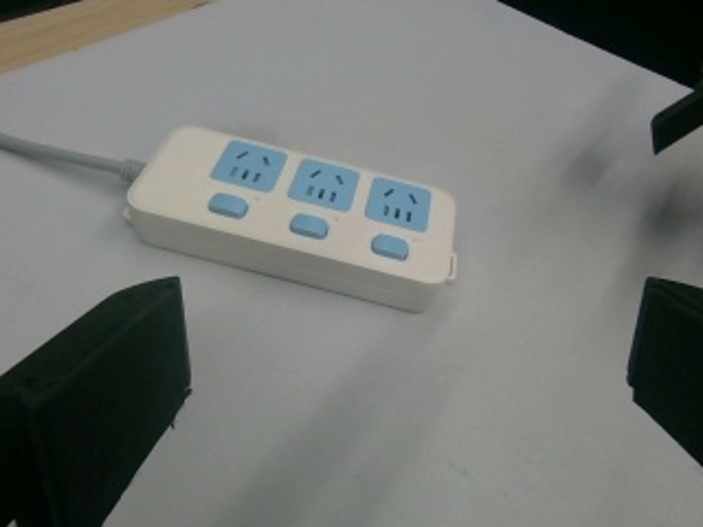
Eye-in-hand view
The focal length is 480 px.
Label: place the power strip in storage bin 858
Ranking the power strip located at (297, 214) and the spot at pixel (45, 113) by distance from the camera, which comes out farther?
the spot at pixel (45, 113)
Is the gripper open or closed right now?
The gripper is open.
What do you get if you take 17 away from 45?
28
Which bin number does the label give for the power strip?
Bin 858
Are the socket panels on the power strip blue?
Yes, light blue
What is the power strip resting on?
A pale, flat surface
